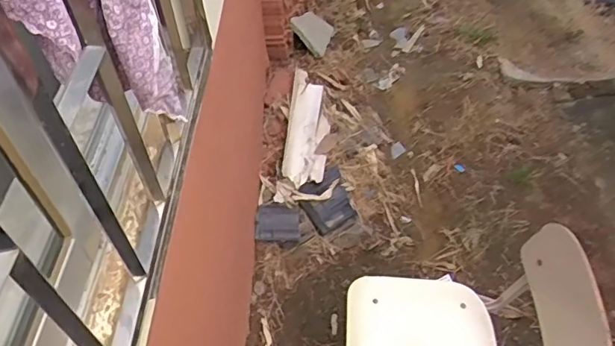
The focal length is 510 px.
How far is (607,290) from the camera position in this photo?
168.7cm

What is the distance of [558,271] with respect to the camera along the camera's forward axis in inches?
43.58

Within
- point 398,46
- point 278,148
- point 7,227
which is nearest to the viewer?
point 7,227

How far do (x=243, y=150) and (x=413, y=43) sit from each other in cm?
119.0

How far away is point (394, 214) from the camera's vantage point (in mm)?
1974

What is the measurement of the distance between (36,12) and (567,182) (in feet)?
6.229

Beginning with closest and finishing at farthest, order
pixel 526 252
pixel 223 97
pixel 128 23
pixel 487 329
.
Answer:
pixel 128 23 → pixel 526 252 → pixel 487 329 → pixel 223 97

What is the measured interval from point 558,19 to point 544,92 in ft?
1.456

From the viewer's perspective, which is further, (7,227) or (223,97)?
(223,97)

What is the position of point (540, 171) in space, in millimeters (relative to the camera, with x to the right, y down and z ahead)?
(927, -7, 2027)

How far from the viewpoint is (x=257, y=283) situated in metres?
1.779

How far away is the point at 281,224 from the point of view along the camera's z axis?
187.7cm

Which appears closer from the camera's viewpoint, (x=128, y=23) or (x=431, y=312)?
(x=128, y=23)

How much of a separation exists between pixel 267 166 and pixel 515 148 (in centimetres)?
102.1

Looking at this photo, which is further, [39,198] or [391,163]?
[391,163]

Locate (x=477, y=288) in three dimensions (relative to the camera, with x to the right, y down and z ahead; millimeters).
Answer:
(592, 402, 1779)

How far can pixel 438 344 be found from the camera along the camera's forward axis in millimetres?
1281

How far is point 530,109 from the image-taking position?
2.132 meters

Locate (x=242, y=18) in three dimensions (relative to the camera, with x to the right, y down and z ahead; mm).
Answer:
(-244, -579, 1906)

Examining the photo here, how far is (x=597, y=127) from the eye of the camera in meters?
2.006

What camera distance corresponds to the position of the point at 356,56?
258.7cm

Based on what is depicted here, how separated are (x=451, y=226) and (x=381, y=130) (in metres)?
0.547

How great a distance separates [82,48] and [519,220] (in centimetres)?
172.4
